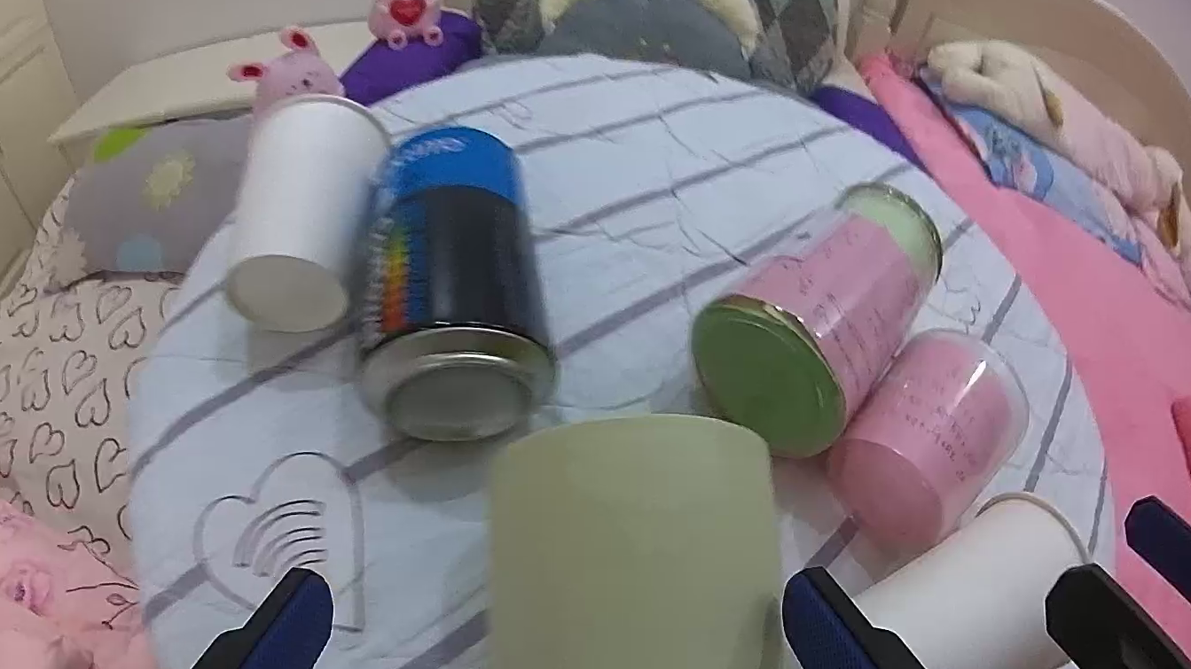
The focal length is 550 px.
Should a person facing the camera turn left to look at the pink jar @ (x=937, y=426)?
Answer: yes
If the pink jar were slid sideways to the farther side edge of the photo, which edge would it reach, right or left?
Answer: left
